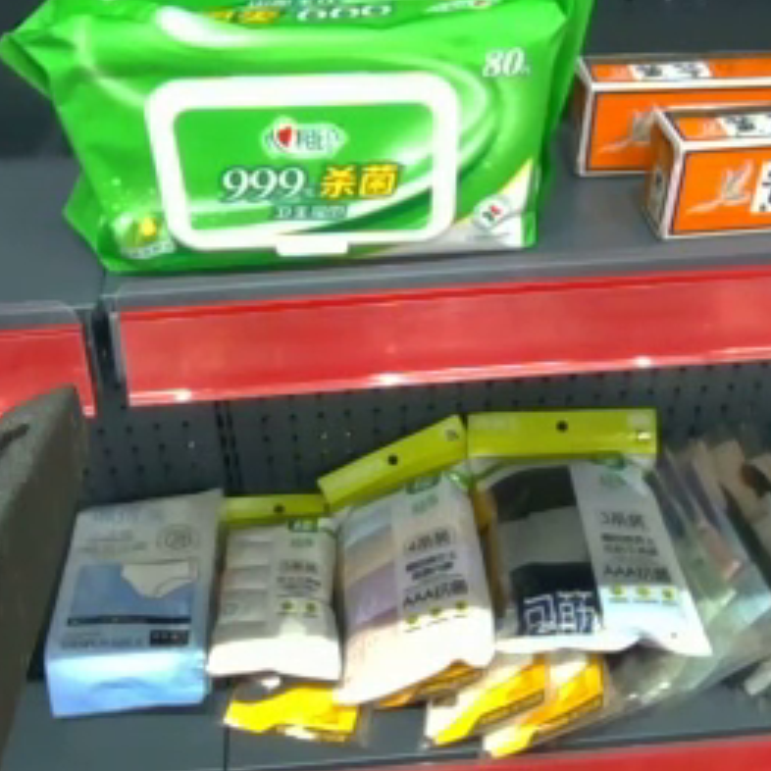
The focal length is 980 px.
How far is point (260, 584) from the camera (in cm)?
75.9
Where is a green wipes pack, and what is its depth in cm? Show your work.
Location: (292, 116)
Edge pixels: (65, 132), (558, 100)
Size in pixels = sqrt((558 - 65)**2 + (132 - 100)**2) = 494 px
Physical size ~ 18.3 cm
Distance = focal length * physical size / size in pixels = 980 * 18.3 / 494 = 36.3 cm
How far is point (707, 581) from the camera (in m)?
0.732
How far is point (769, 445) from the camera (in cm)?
86.4
